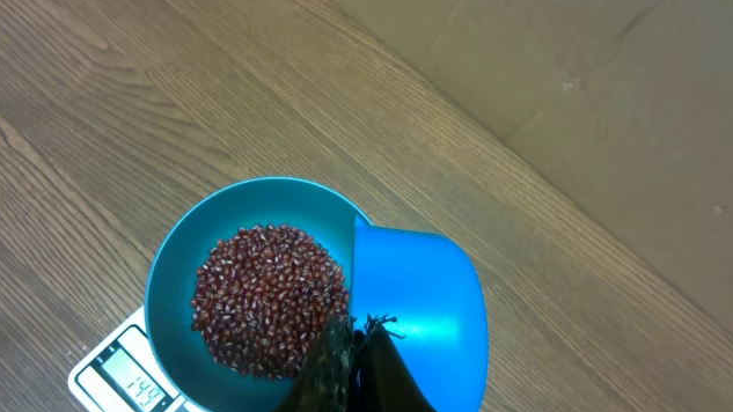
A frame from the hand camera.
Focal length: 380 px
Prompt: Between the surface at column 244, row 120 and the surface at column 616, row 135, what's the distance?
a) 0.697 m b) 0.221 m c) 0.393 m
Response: c

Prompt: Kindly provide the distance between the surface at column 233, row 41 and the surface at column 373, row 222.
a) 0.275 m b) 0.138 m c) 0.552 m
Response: a

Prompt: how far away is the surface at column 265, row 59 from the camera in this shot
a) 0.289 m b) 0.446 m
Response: b

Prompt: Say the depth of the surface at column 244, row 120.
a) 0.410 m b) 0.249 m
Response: a

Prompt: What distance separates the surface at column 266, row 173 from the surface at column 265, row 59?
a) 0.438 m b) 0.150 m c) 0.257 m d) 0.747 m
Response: b

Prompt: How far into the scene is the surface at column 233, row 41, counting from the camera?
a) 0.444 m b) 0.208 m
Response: a

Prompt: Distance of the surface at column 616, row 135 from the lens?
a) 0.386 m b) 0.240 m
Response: a

